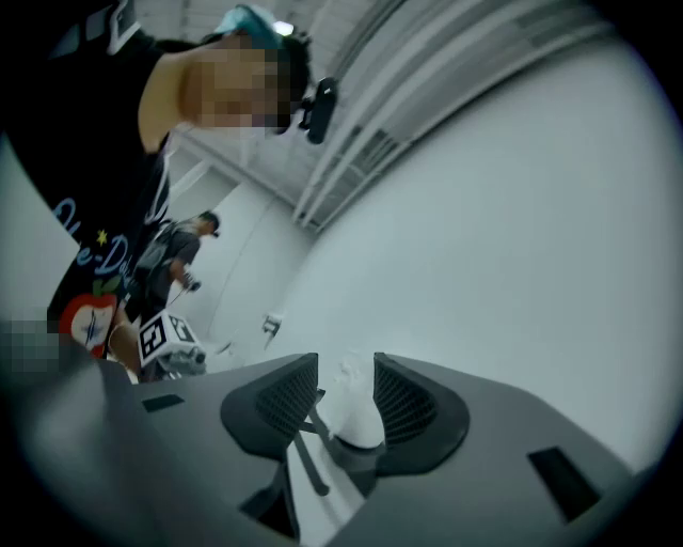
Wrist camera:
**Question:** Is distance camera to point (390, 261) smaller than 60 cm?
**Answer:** Yes

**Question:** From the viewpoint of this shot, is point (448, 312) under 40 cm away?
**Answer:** Yes

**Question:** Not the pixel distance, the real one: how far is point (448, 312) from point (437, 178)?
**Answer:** Approx. 41.0 cm

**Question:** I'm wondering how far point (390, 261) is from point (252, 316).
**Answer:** Approx. 150.9 cm

